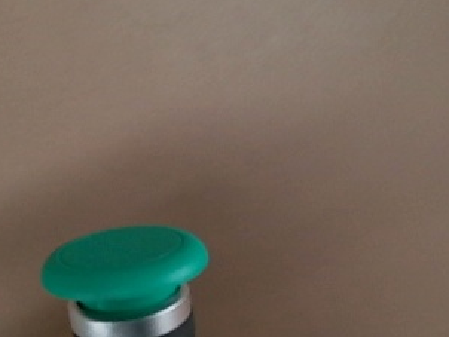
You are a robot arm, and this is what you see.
**Question:** I'm wondering whether the green-capped button at (125, 272) is less wide than 1.9cm.
**Answer:** no

